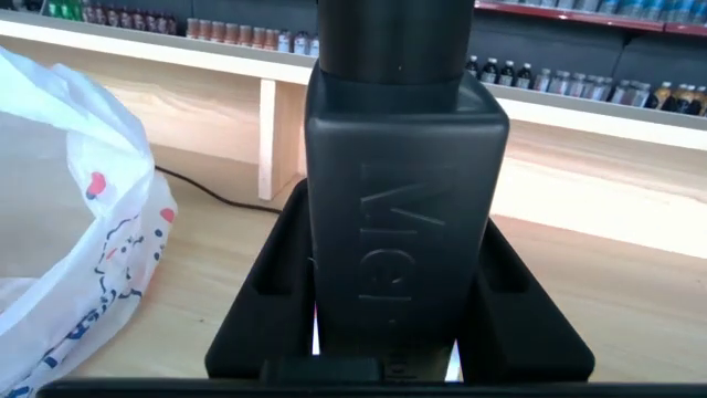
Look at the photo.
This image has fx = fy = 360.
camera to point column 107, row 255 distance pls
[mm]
253 millimetres
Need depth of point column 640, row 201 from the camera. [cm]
43.5 centimetres
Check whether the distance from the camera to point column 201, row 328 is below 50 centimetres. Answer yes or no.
yes
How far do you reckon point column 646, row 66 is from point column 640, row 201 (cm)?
162.4 centimetres
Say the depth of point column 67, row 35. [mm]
443 millimetres
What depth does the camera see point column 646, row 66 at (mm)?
1597 millimetres
